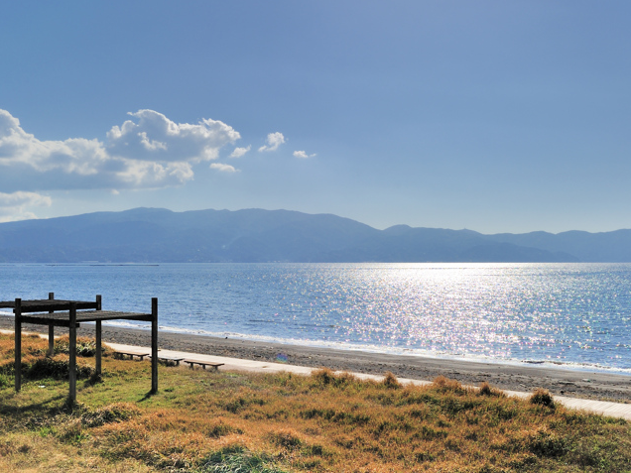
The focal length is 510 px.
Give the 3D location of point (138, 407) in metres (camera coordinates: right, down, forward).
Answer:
(-4.48, 4.34, 12.81)

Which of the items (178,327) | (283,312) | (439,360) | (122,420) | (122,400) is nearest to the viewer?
(122,420)

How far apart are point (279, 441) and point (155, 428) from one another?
9.27ft

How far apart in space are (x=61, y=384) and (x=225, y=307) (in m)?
60.0

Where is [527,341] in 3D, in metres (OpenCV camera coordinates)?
(19.01, 9.59, 46.31)

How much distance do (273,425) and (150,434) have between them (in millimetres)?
2772

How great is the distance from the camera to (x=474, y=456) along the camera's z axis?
1036 centimetres

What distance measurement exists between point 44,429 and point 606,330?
53.5 meters

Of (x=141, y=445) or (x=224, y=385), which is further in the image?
(x=224, y=385)

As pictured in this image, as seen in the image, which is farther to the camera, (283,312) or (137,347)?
(283,312)

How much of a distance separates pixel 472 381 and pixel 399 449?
1601 centimetres

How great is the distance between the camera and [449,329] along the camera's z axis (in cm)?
5641

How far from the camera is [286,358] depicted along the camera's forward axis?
31322mm

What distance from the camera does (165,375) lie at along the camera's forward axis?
18266 millimetres

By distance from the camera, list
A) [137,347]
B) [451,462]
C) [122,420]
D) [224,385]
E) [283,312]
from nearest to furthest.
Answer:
[451,462] → [122,420] → [224,385] → [137,347] → [283,312]

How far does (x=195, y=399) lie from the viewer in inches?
564

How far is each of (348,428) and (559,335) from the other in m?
43.8

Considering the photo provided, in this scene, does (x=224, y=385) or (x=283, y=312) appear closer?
(x=224, y=385)

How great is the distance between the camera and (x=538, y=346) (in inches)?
1704

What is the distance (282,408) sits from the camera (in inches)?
541

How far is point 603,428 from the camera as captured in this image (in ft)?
41.7

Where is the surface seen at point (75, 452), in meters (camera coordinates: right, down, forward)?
(-4.68, 4.24, 9.84)

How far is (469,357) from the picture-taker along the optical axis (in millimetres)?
36982
